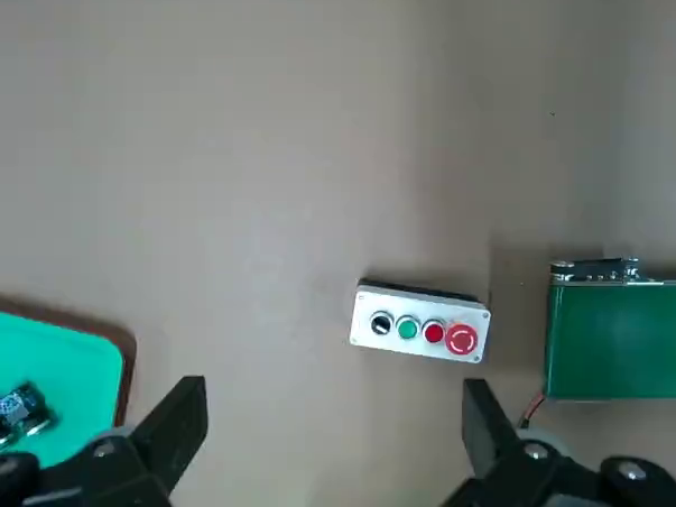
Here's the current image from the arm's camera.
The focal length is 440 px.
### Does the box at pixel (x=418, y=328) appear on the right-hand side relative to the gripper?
Yes

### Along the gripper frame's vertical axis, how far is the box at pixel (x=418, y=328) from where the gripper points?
Down 4.0 inches

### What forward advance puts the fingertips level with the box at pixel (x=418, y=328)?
About 14.7 inches

